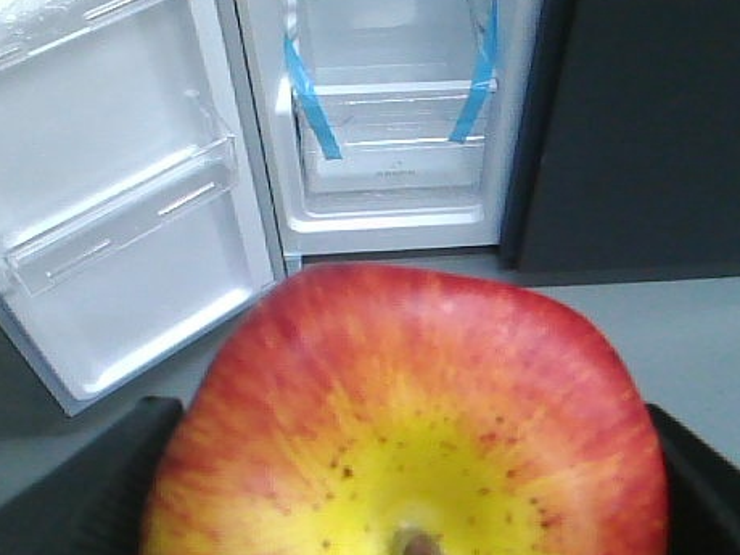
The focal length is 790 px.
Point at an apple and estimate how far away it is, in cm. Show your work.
Position in the image: (406, 472)
Edges: (160, 467), (665, 467)
Apparent size = 665 - 160 = 505 px
Real size ≈ 6.0 cm
Depth = focal length · real size / apparent size = 790 · 6.0 / 505 = 9.4 cm
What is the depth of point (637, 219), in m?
1.22
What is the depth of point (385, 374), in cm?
9.1
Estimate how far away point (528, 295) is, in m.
0.11
